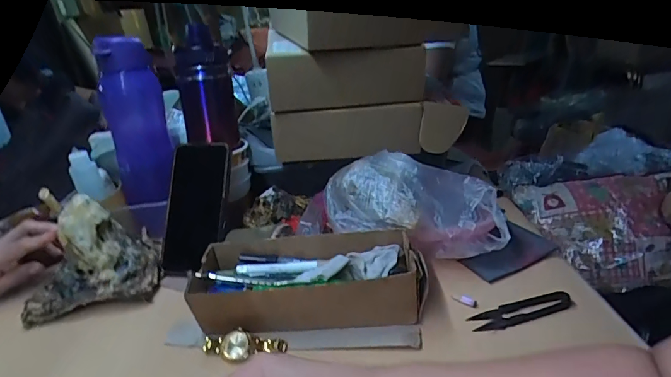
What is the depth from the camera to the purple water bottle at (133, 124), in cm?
55.6
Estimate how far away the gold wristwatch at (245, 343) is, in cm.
39.7
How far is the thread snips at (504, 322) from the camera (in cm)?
40.8
